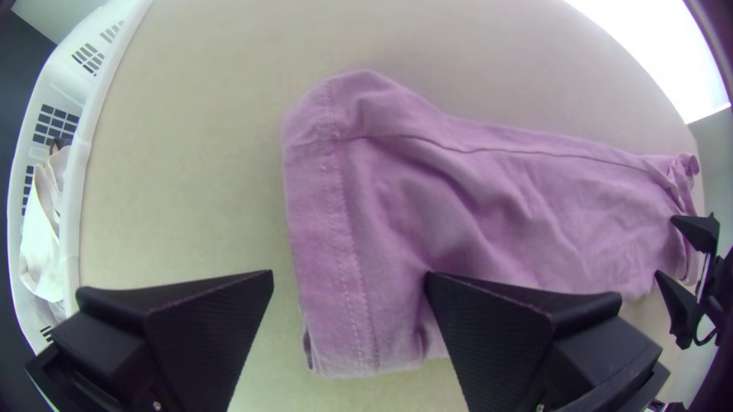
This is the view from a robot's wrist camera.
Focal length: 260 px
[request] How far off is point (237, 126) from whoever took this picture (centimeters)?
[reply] 14.4 cm from the camera.
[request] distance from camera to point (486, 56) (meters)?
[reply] It's roughly 0.148 m from the lens.
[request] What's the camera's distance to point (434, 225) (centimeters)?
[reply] About 11.4 cm from the camera.
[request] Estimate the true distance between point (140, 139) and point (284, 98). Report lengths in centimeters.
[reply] approx 11.5 cm
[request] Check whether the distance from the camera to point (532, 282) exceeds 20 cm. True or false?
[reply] false
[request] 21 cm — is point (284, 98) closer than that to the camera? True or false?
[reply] true
